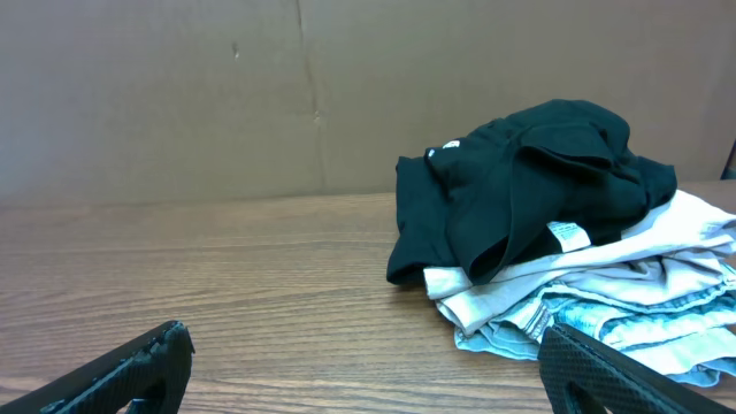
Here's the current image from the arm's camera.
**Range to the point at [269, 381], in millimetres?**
309 millimeters

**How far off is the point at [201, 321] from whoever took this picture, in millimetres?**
381 millimeters

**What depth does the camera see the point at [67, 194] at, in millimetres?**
674 millimeters

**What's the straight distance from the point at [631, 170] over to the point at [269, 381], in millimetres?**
365 millimeters

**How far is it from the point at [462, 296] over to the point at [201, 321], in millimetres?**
262 millimeters

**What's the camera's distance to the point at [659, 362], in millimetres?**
275 millimeters

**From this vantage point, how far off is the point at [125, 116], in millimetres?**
596 millimeters

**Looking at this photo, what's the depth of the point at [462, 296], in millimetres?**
319 millimeters

